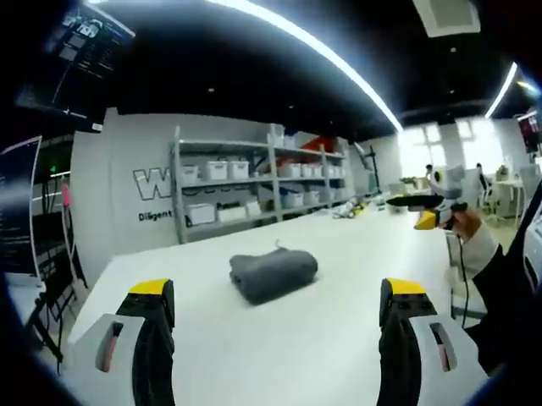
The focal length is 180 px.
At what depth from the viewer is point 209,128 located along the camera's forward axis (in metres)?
2.881

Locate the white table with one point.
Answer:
(279, 364)

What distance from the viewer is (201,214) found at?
7.689ft

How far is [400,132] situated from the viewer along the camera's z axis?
4.442 m

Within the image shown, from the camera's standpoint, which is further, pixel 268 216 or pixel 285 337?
pixel 268 216

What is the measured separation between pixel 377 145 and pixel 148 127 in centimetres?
628.5

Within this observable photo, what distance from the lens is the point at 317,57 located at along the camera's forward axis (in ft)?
6.239

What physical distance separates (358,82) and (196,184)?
111.52 inches

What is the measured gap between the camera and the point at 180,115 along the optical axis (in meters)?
2.515

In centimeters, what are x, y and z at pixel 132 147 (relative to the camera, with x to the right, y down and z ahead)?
(-210.9, -82.2, 196.7)

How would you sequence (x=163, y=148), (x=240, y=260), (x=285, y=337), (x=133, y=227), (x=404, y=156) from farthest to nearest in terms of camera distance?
(x=404, y=156) > (x=163, y=148) > (x=133, y=227) > (x=240, y=260) > (x=285, y=337)

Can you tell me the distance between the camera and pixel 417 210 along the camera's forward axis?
324mm

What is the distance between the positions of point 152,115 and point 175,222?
5.879 feet

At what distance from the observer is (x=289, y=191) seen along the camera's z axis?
398.7 centimetres

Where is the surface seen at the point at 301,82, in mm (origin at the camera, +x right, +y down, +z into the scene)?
(469, -2035, 2525)

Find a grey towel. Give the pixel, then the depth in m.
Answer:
[273, 275], 0.370 m

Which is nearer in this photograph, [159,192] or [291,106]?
[159,192]

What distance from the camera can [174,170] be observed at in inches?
93.42
